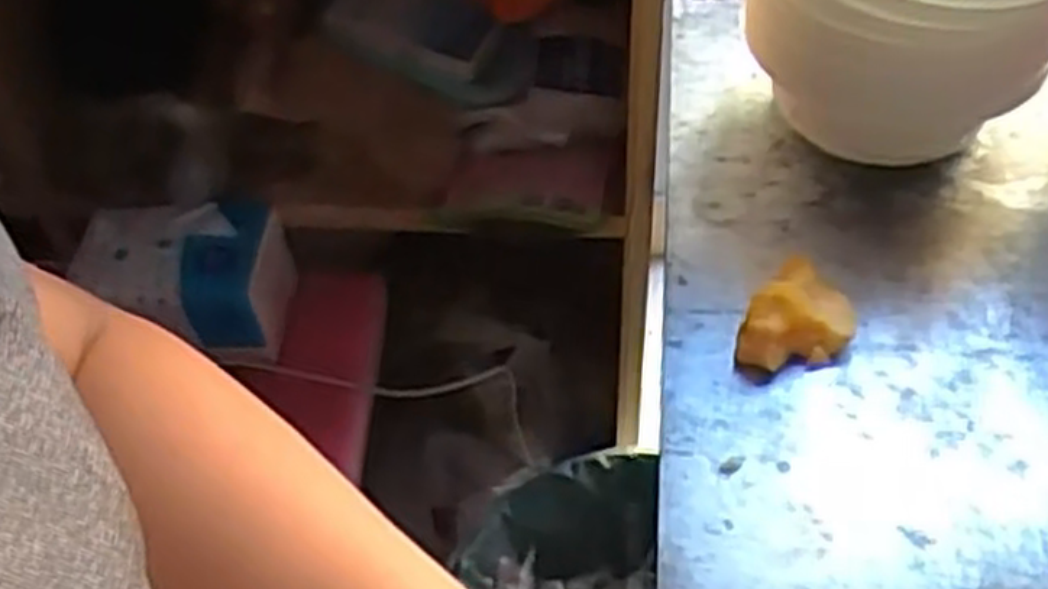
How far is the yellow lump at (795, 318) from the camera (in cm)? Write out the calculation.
Endpoints: (795, 257), (795, 364)
Actual span ≈ 5.4 cm
Span in pixels = 364 − 257 = 107 px
Focal length ≈ 1110 px
Distance = focal length × actual span ÷ span in pixels = 1110 × 5.4 ÷ 107 = 56.0 cm
